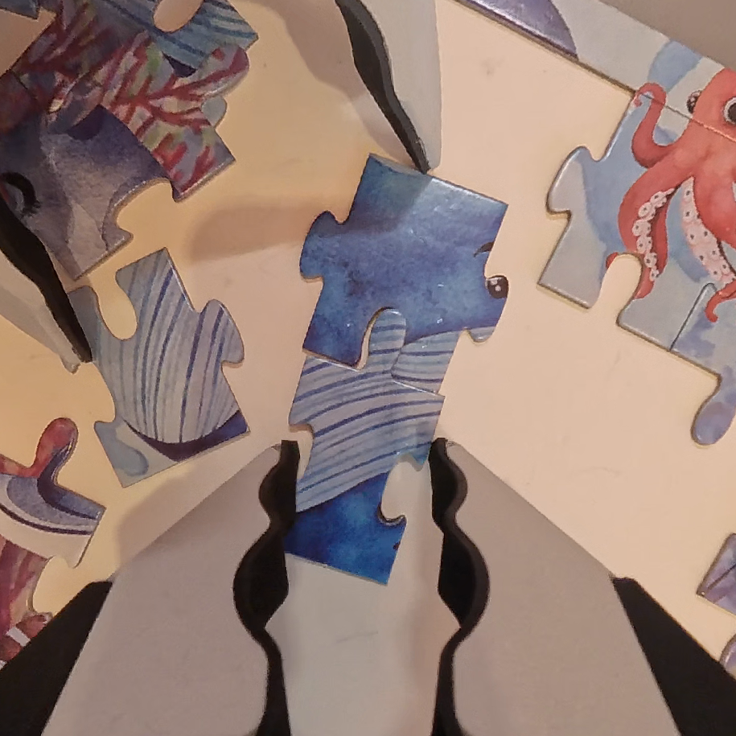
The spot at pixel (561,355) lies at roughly 159 mm from the camera.
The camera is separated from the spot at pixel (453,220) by 163 mm.
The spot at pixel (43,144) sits 165 mm from the camera.
